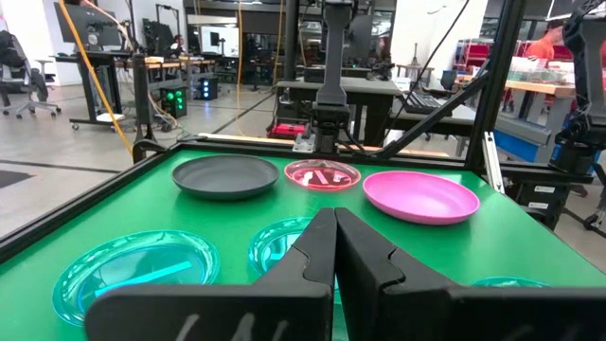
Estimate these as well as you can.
point x=119, y=278 distance from lens: 32 centimeters.
point x=150, y=169 depth value: 61 centimeters.
camera proximity point x=161, y=112 vs point x=543, y=107: Point x=543, y=107.
nearer to lens (point x=70, y=145 / point x=369, y=235): Point x=369, y=235.
point x=591, y=177 observed depth: 72 centimeters.
measured distance point x=591, y=177 to point x=119, y=278: 97 centimeters.
